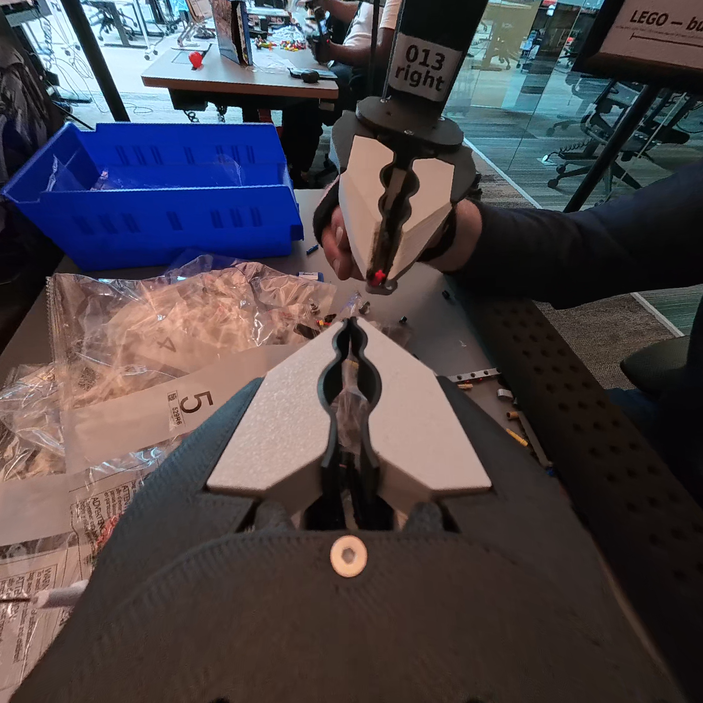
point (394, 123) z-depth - 0.183 meters
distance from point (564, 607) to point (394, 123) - 0.226 meters
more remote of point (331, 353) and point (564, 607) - point (331, 353)
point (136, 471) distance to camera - 0.188 meters
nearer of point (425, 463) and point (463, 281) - point (425, 463)
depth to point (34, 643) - 0.164 meters
